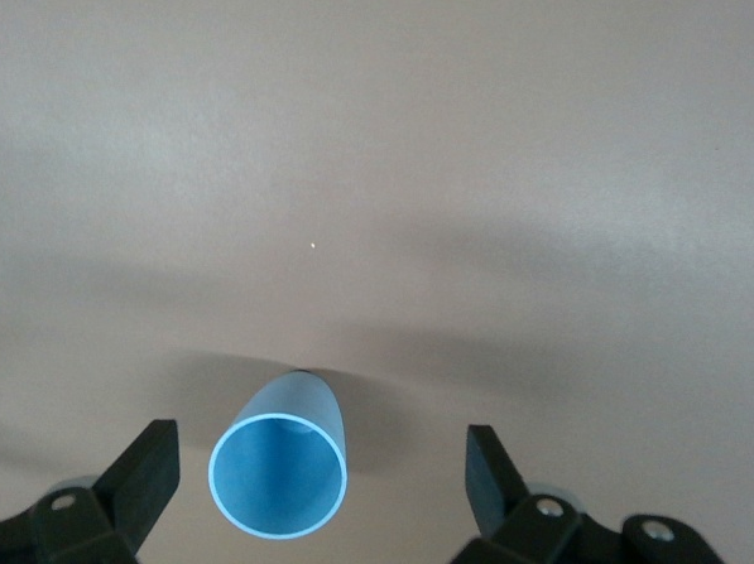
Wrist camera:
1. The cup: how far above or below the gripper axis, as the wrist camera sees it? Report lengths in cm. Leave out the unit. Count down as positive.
9.6
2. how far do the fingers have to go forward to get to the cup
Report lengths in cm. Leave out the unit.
17.2
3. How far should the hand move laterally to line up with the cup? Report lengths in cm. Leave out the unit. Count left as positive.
4.2
